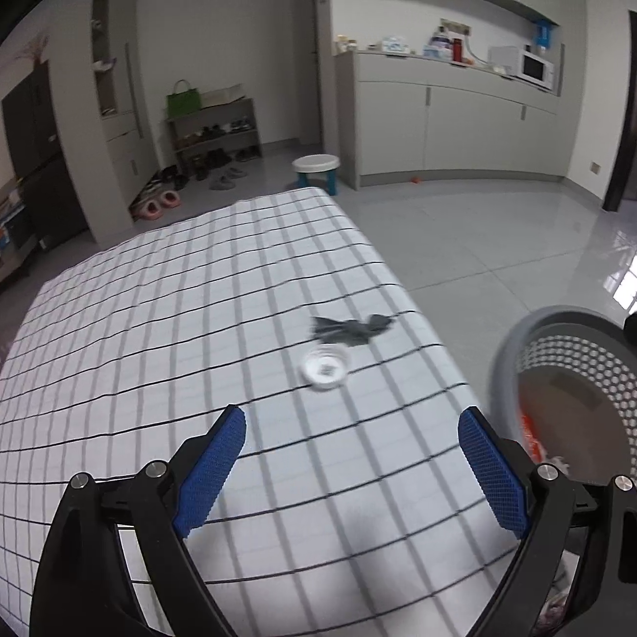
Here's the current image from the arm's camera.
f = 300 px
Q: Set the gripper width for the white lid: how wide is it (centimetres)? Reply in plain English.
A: About 4.2 cm.
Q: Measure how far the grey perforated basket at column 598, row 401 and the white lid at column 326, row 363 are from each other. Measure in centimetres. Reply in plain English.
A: Roughly 36.6 cm.
